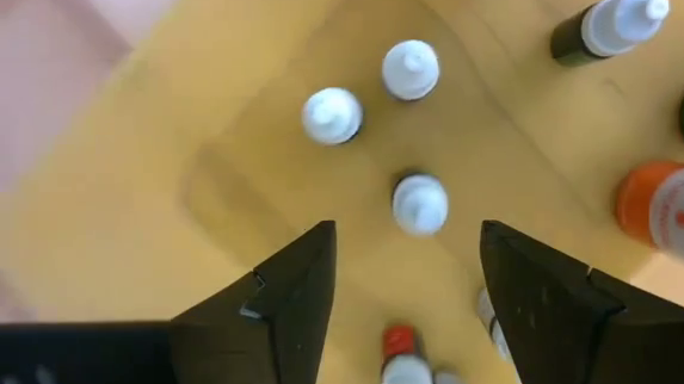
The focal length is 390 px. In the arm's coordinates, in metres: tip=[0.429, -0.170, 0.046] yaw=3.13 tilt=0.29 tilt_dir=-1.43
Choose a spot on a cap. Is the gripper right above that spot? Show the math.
Cap: pixel (420, 197)
Spot straight below the gripper: (415, 233)
Offset right in the image ~ 0.002 m
Offset up in the image ~ 0.011 m
Image right, in the arm's axes = (cos(yaw), sin(yaw)) = (cos(3.13), sin(3.13)) = (-1.000, 0.012)
Image up, in the arm's axes = (-sin(yaw), cos(yaw)) = (-0.012, -1.000)
Move = offset right * image right + offset up * image up = 0.002 * (-1.000, 0.012) + 0.011 * (-0.012, -1.000) = (-0.002, -0.011) m
Target = tip + move = (0.429, -0.170) + (-0.002, -0.011) = (0.427, -0.181) m
Length of the move = sqrt((-0.002)**2 + (-0.011)**2) = 0.011 m
Lined up (within 0.02 m)? 0.011 < 0.02, so yes
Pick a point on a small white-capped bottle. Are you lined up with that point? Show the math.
Small white-capped bottle: pixel (332, 111)
Spot straight below the gripper: (415, 233)
Offset right in the image ~ -0.024 m
Offset up in the image ~ 0.037 m
Image right, in the arm's axes = (cos(yaw), sin(yaw)) = (cos(3.13), sin(3.13)) = (-1.000, 0.012)
Image up, in the arm's axes = (-sin(yaw), cos(yaw)) = (-0.012, -1.000)
Move = offset right * image right + offset up * image up = -0.024 * (-1.000, 0.012) + 0.037 * (-0.012, -1.000) = (0.024, -0.037) m
Target = tip + move = (0.429, -0.170) + (0.024, -0.037) = (0.453, -0.207) m
Length of the move = sqrt(0.024**2 + (-0.037)**2) = 0.044 m
Lined up (within 0.02 m)? 0.044 >= 0.02, so no
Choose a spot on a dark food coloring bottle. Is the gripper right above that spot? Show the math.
Dark food coloring bottle: pixel (598, 35)
Spot straight below the gripper: (415, 233)
Offset right in the image ~ 0.057 m
Offset up in the image ~ 0.062 m
Image right, in the arm's axes = (cos(yaw), sin(yaw)) = (cos(3.13), sin(3.13)) = (-1.000, 0.012)
Image up, in the arm's axes = (-sin(yaw), cos(yaw)) = (-0.012, -1.000)
Move = offset right * image right + offset up * image up = 0.057 * (-1.000, 0.012) + 0.062 * (-0.012, -1.000) = (-0.058, -0.061) m
Target = tip + move = (0.429, -0.170) + (-0.058, -0.061) = (0.371, -0.231) m
Length of the move = sqrt((-0.058)**2 + (-0.061)**2) = 0.084 m
Lined up (within 0.02 m)? 0.084 >= 0.02, so no
